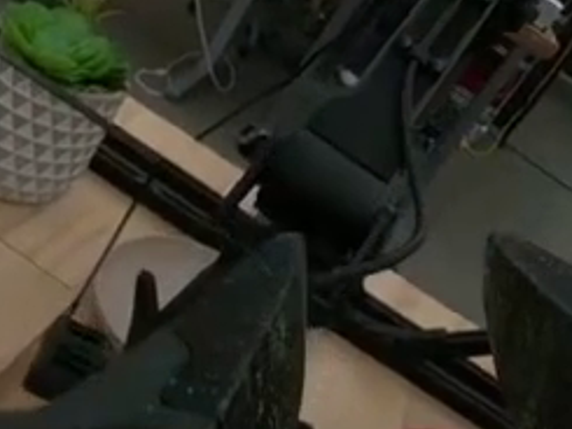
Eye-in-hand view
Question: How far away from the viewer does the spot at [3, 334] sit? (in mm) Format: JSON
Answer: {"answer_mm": 519}

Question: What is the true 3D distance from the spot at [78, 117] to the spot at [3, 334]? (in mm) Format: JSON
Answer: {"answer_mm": 206}

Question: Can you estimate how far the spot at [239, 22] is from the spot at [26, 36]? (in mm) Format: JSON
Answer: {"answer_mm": 2624}

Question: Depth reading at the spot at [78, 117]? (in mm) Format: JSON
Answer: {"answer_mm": 648}

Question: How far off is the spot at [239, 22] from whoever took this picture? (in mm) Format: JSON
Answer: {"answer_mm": 3162}

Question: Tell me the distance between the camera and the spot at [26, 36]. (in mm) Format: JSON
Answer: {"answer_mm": 625}

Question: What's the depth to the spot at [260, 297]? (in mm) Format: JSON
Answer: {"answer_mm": 84}

